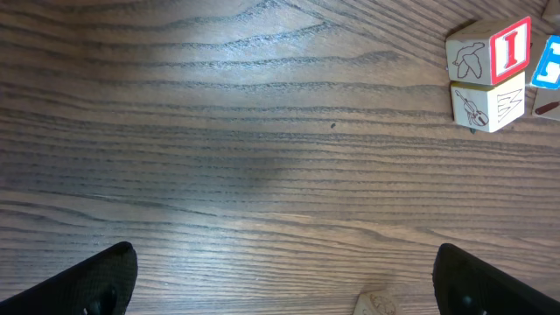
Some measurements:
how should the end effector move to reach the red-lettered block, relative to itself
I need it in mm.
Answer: Right: 118 mm, up: 58 mm, forward: 100 mm.
